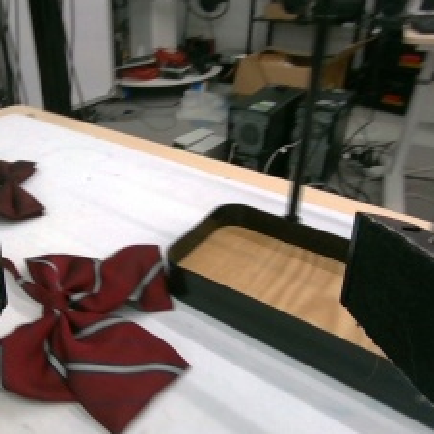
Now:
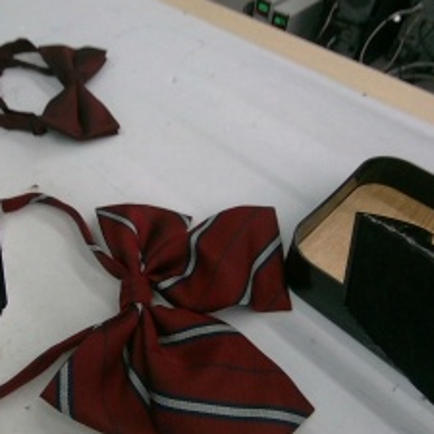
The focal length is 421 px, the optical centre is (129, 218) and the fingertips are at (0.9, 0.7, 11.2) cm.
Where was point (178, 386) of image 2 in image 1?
[85, 357]
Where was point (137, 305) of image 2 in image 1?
[55, 311]
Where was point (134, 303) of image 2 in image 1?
[52, 310]
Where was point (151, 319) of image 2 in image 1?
[66, 319]
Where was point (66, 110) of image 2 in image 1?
[3, 199]
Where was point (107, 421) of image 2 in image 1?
[31, 389]
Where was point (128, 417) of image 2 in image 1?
[49, 386]
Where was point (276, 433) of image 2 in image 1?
[159, 379]
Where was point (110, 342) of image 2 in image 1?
[34, 336]
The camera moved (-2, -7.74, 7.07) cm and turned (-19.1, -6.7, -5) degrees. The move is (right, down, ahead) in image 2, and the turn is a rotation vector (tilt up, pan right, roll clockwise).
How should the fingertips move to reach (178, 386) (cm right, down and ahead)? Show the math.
Match in image 1: (85, 357)
Lens distortion: small
Corrected for the turn = (85, 357) rotated by (19.1, 6.7, 5) degrees = (130, 210)
Shift in y = 210 - 386 = -176 px
Pixels from centre = 210 - 218 = -8 px
Depth = (focal length * move down - pixels from centre * move ahead) / shift = (421 * (-7.74) - (-8) * 7.07) / (-176) = (-3258.54 - (-56.56)) / (-176) = -3201.98 / (-176) = 18.2 cm
Right of the camera = (x - centre x) * depth / focal length = (178 - 129) * 18.2 / 421 = 2.1 cm
Down from the camera = (y - centre y) * depth / focal length = (386 - 218) * 18.2 / 421 = 7.3 cm
Offset = (right, down, depth) - fingertips = (2.1, 7.3, 18.2) - (0.9, 0.7, 11.2) = (1.2, 6.6, 7.0) cm
Between the fingers? no
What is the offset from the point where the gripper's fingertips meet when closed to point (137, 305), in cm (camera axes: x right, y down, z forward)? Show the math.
Match in image 1: (55, 311)
Lens distortion: small
Corrected for the turn = (55, 311) rotated by (19.1, 6.7, 5) degrees = (105, 164)
Shift in y = 164 - 305 = -141 px
Pixels from centre = 164 - 218 = -54 px
Depth = (focal length * move down - pixels from centre * move ahead) / shift = (421 * (-7.74) - (-54) * 7.07) / (-141) = (-3258.54 - (-381.78)) / (-141) = -2876.76 / (-141) = 20.4 cm
Right of the camera = (x - centre x) * depth / focal length = (137 - 129) * 20.4 / 421 = 0.4 cm
Down from the camera = (y - centre y) * depth / focal length = (305 - 218) * 20.4 / 421 = 4.2 cm
Offset = (right, down, depth) - fingertips = (0.4, 4.2, 20.4) - (0.9, 0.7, 11.2) = (-0.5, 3.5, 9.2) cm
Between the fingers? no
